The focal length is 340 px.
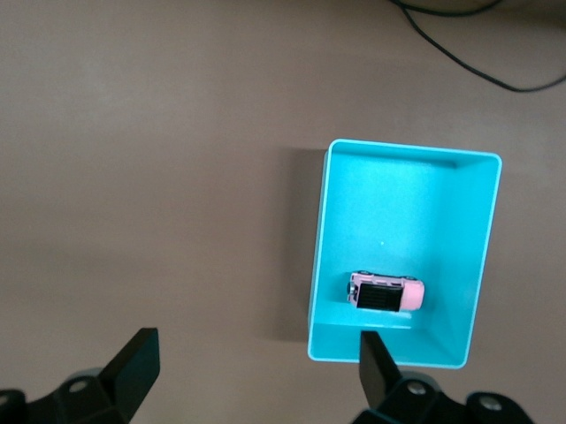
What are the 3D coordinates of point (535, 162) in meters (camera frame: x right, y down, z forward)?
(0.424, -0.087, 0.574)

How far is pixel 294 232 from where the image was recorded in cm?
57.8

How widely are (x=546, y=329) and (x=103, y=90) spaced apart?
0.869m

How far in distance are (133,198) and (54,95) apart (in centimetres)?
19.9

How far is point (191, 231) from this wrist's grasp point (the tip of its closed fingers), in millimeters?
433

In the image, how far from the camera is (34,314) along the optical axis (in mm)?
582

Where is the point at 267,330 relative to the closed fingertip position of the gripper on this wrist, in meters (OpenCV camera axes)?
(-0.020, 0.147, 0.438)

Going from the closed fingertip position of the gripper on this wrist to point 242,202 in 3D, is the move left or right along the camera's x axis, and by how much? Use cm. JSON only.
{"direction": "left", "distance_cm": 5.9}

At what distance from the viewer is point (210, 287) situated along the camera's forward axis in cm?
58.7

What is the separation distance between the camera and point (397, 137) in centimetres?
56.1

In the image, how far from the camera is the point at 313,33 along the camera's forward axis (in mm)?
532

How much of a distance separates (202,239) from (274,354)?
0.242 metres

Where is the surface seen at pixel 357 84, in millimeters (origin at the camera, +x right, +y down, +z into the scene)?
(116, -207, 546)

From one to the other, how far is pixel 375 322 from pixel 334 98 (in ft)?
1.292

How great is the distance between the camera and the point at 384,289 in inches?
21.44

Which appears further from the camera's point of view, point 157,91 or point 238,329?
point 238,329

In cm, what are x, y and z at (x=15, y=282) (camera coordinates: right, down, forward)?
(-45.6, 11.6, 57.2)

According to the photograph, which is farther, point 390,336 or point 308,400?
point 308,400

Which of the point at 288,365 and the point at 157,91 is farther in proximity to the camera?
the point at 288,365

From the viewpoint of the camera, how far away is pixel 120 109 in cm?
53.8

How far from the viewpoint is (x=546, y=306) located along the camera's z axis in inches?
24.15

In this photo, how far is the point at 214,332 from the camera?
1.965 feet

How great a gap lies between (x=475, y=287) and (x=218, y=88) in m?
0.495

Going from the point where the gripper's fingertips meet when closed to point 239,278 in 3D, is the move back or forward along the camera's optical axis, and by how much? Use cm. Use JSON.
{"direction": "forward", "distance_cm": 42.2}

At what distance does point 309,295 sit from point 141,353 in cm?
48.3
